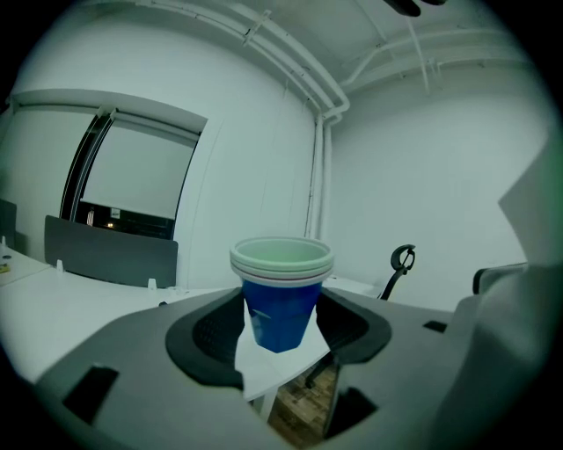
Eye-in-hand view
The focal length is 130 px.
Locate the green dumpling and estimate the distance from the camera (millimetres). green dumpling not visible
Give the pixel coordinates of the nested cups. column 282, row 297
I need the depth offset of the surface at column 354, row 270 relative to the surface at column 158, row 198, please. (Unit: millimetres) 553
